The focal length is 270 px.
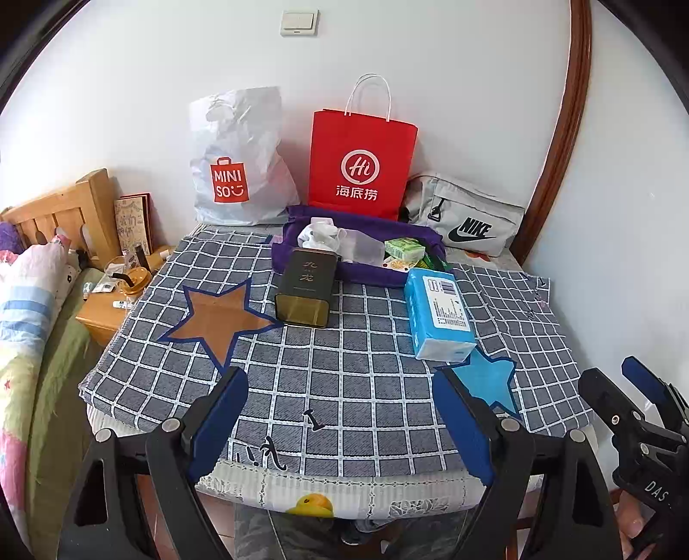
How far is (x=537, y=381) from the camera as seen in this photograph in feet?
1.207

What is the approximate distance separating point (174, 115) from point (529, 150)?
1059 mm

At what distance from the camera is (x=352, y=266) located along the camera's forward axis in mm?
472

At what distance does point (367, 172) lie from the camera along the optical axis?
0.547 m

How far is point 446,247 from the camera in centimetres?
65.2

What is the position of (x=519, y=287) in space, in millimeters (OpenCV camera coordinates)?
(465, -31, 575)

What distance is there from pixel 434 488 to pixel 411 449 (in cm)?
6.3

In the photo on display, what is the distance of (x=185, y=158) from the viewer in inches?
23.59

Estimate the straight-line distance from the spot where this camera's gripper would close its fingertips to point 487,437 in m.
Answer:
0.080

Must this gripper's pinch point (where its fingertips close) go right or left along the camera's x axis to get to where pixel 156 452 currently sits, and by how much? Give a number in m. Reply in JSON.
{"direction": "left", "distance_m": 0.054}

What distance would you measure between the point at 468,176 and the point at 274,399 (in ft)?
2.460

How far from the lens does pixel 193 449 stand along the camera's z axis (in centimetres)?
6.1

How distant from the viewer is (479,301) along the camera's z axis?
502 millimetres

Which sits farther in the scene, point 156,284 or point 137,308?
point 156,284

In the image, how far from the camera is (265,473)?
244 mm

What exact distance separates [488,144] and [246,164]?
0.649 meters

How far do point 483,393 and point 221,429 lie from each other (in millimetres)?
385

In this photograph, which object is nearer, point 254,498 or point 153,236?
point 254,498

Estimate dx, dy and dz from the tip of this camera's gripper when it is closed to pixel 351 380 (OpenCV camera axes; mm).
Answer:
(15, 74, 217)

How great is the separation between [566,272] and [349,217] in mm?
664

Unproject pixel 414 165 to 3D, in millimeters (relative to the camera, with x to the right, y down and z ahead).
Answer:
(203, -367, 643)

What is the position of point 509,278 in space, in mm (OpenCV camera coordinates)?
(446, -55, 596)

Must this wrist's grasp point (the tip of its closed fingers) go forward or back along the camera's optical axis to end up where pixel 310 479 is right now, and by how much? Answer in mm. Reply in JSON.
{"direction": "forward", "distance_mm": 117}

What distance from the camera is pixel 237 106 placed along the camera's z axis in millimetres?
363

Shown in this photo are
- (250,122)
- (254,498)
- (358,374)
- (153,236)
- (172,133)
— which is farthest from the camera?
(153,236)

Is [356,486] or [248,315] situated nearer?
[356,486]

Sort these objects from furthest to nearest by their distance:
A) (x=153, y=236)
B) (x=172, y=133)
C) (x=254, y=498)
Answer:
(x=153, y=236)
(x=172, y=133)
(x=254, y=498)
